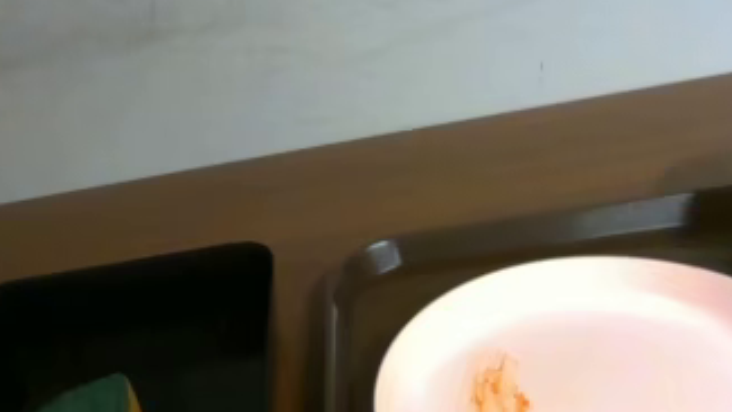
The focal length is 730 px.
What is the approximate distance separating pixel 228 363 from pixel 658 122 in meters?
0.37

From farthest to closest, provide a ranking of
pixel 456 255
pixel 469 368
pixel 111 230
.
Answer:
pixel 111 230 > pixel 456 255 > pixel 469 368

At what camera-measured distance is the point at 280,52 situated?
1.941ft

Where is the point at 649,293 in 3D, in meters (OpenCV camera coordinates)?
(0.134, 0.043, 0.368)

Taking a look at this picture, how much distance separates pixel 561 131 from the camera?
1.889 ft

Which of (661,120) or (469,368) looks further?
(661,120)

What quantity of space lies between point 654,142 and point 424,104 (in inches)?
6.94

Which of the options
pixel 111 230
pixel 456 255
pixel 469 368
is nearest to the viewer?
pixel 469 368

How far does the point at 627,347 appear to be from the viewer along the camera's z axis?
0.35m

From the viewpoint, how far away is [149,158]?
0.63m

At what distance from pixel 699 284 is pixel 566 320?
0.199 feet

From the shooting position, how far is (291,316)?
1.360 ft

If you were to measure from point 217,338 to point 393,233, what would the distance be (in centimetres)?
14.0

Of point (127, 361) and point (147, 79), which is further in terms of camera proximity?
point (147, 79)

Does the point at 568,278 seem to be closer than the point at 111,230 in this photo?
Yes

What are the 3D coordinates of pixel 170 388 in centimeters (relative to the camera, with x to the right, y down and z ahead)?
(-10.3, 9.5, 36.9)

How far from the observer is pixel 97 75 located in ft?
1.93

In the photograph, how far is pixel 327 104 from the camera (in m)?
0.61

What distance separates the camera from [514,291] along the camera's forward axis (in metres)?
0.38

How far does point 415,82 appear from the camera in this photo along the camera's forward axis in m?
0.61

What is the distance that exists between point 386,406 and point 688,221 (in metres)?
0.22

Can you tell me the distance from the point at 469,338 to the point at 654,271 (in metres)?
0.09

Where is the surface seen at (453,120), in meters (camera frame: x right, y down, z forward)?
(0.070, -0.070, 0.627)
